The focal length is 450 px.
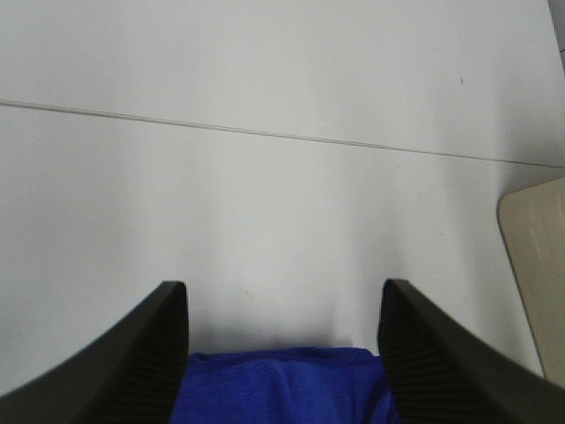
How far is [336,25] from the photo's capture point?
0.43 meters

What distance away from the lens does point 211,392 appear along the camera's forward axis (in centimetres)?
27.1

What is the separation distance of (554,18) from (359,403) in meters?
0.66

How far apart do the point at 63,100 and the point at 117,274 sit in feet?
0.38

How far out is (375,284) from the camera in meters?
0.39

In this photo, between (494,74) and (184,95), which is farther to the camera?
(494,74)

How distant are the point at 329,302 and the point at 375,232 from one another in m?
0.08

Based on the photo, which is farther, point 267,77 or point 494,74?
point 494,74

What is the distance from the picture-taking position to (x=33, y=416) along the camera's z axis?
0.208 ft

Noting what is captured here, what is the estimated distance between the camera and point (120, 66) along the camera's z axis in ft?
1.01

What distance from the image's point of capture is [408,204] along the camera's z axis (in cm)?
43.5

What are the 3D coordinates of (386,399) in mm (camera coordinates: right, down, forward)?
(74, 132, 325)

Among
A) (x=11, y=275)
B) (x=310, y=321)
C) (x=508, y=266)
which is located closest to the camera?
(x=11, y=275)

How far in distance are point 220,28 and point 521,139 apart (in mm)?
409

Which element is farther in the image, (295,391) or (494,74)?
(494,74)

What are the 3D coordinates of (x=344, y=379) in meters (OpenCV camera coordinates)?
(0.043, 0.115, 0.315)

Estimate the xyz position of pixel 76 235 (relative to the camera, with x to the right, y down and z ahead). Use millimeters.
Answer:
(-124, 14, 274)

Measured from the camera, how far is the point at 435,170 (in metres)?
0.47

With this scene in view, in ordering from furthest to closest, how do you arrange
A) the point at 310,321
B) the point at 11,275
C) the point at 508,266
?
the point at 508,266
the point at 310,321
the point at 11,275

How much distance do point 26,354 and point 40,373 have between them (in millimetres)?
13

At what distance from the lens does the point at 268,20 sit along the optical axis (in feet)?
1.26

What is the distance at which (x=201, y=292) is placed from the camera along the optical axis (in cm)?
30.8

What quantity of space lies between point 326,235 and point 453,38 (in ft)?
1.04
